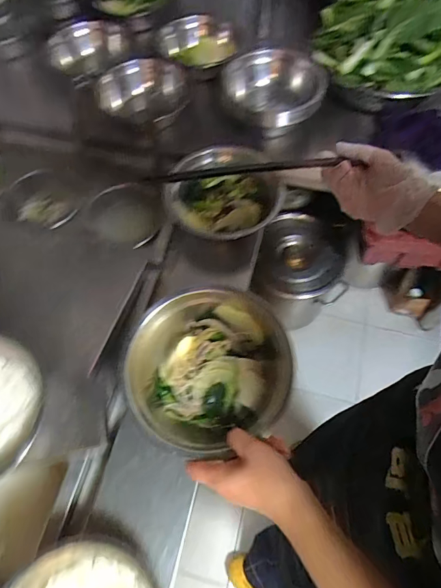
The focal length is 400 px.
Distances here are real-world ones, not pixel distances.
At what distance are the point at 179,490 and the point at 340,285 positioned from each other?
831 millimetres

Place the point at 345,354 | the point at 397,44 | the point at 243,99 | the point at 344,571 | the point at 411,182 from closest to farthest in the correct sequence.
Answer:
the point at 344,571 < the point at 411,182 < the point at 397,44 < the point at 243,99 < the point at 345,354

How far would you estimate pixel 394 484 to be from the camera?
14.24 inches

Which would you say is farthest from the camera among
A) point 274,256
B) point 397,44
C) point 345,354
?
point 345,354

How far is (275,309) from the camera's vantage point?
1185mm

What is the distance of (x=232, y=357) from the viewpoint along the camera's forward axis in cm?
46.7

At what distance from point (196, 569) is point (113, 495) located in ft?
2.607

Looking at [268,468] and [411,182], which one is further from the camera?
[411,182]

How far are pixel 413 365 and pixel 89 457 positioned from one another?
1.143m

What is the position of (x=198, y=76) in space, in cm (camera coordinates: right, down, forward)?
(-4.4, -44.1, 80.7)

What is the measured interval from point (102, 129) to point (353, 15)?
1.676ft

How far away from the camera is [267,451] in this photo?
372mm

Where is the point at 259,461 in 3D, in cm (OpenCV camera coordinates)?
(3.6, 15.5, 36.7)

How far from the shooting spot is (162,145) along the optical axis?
810 mm

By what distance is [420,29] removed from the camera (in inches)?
26.42

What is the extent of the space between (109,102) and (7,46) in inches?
11.13

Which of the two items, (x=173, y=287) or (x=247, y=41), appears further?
(x=247, y=41)

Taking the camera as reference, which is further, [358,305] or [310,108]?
[358,305]

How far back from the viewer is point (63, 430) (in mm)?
541

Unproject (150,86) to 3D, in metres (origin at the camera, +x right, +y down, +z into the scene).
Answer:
(-0.143, -0.423, 0.812)

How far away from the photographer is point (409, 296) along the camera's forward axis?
1.309m

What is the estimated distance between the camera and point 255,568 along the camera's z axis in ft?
3.429

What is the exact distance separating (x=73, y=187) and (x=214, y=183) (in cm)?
30.9
